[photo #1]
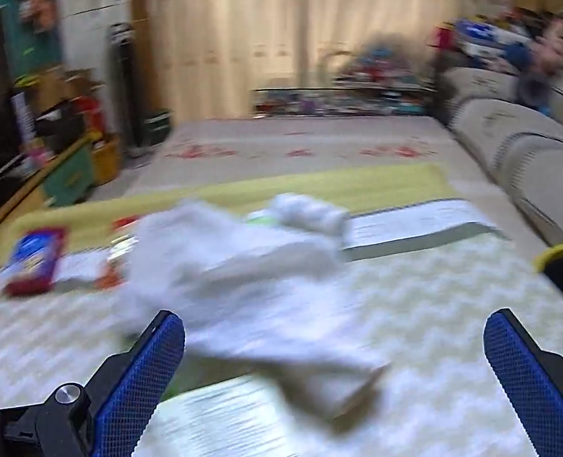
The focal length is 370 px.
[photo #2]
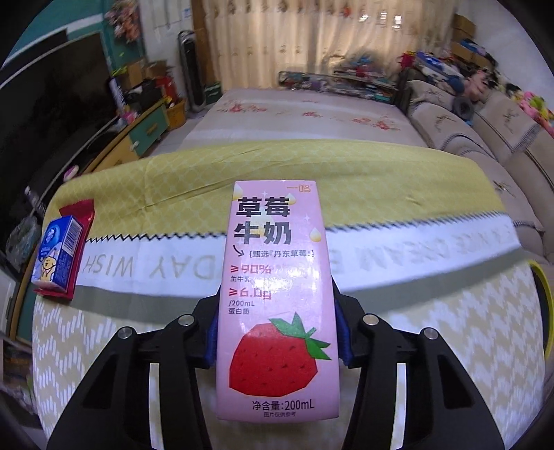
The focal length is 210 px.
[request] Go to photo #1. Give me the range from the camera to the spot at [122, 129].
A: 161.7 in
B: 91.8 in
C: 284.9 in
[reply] B
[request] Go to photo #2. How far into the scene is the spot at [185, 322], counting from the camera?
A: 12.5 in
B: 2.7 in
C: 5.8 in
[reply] B
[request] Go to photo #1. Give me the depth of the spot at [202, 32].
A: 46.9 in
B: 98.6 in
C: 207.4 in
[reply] B
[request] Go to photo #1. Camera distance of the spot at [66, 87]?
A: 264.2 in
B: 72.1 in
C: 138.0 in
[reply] B
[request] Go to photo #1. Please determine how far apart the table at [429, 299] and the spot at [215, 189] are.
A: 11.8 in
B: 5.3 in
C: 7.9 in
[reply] A
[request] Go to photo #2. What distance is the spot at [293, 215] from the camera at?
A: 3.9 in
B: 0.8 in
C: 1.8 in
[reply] A
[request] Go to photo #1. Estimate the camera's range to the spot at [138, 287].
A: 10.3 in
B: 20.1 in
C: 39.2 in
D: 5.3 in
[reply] A
